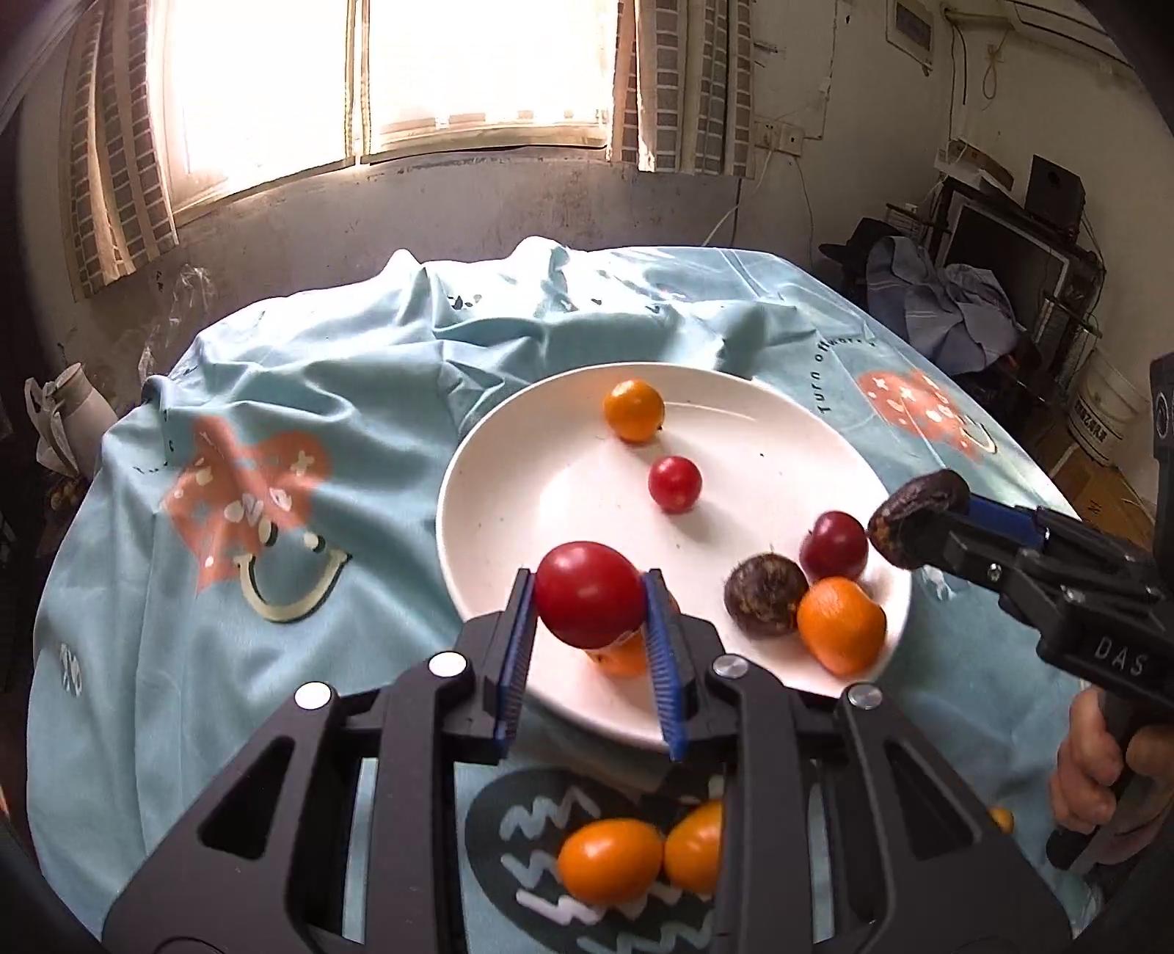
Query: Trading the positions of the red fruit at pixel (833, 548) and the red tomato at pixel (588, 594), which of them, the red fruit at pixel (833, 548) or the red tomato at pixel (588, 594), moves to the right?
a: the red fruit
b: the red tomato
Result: b
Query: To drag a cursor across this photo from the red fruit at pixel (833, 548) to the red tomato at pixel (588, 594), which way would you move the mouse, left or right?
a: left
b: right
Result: a
